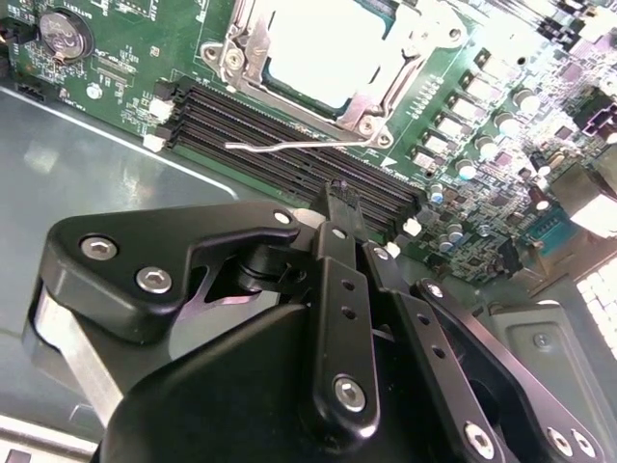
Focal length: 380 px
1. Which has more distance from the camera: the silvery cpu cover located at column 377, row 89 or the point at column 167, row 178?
The point at column 167, row 178 is the farther one.
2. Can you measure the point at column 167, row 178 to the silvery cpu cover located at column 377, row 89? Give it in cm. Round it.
Straight line: 12 cm.
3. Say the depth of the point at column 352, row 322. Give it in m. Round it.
0.08 m.
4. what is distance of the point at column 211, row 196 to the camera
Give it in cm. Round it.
That's 21 cm.
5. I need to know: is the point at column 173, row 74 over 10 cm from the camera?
yes
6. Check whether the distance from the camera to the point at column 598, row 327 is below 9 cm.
no
